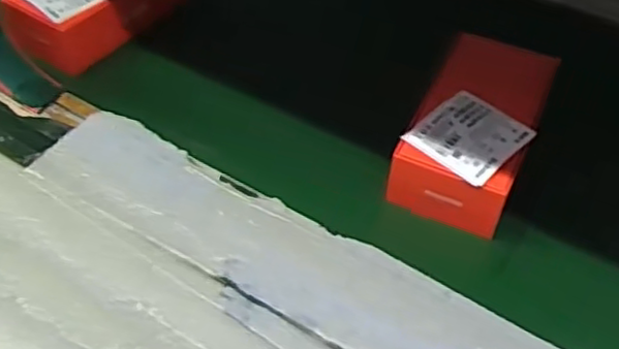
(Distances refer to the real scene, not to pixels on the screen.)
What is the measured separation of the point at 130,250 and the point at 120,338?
0.076 metres

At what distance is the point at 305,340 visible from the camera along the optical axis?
1.592ft

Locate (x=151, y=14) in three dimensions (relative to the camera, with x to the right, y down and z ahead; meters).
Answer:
(-0.167, -0.169, 0.731)

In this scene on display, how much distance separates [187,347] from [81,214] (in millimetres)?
155

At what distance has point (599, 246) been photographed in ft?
2.774

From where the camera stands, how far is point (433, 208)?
1.821 feet

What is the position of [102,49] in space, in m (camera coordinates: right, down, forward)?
(-0.206, -0.125, 0.686)

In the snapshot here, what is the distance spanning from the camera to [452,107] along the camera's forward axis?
0.572 metres

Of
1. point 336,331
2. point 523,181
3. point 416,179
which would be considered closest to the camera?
point 336,331

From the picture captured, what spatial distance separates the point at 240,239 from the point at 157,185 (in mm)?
89

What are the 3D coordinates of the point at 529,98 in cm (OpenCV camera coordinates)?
(18.7, -6.5, 59.3)

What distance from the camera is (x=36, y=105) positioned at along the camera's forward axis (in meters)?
0.660

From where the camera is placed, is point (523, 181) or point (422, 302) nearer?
point (422, 302)

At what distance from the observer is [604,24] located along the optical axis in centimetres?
80.7

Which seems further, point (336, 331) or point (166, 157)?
point (166, 157)

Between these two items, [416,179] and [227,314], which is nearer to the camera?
[227,314]

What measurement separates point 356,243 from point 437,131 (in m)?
0.111

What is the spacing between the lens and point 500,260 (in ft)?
1.825

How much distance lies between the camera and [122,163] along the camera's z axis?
591mm

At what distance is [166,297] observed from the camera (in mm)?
508

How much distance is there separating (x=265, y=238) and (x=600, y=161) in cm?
49.2

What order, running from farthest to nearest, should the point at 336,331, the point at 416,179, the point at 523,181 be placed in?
the point at 523,181 > the point at 416,179 > the point at 336,331

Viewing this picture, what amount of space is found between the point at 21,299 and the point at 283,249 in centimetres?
19.5
